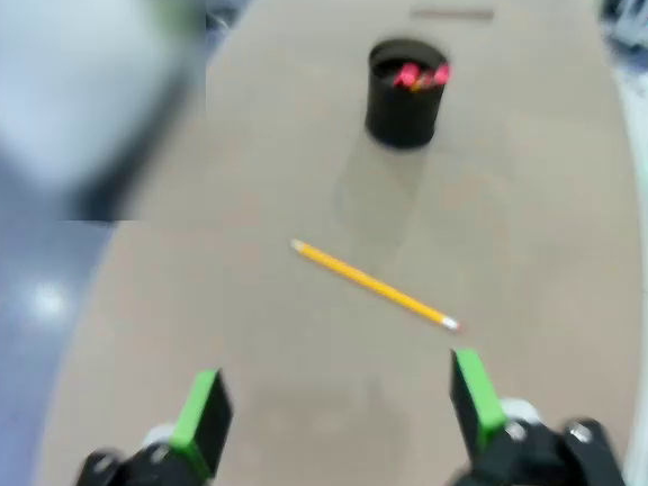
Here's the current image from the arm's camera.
**In this image, which is closer: point [257, 423] or point [495, 105]?**
Point [257, 423].

**In this image, which is closer: point [410, 197] or point [214, 438]?**
Point [214, 438].

**In this image, which is closer: point [176, 339] or point [315, 174]?**
Point [176, 339].

**Estimate the distance that separates point [176, 339] and point [257, 423].**
11.4 cm.

**From point [495, 105], how far is point [214, 438]?**
49.5 cm.

